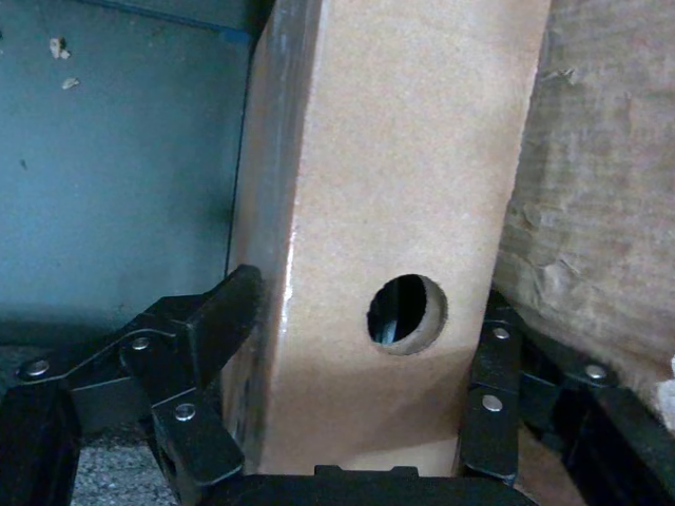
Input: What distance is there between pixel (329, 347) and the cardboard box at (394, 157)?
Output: 0.048 meters
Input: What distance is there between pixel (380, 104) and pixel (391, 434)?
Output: 0.083 meters
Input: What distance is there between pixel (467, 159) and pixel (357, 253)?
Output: 0.035 meters
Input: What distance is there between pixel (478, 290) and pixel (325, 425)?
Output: 0.052 meters
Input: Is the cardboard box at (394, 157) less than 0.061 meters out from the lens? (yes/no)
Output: No
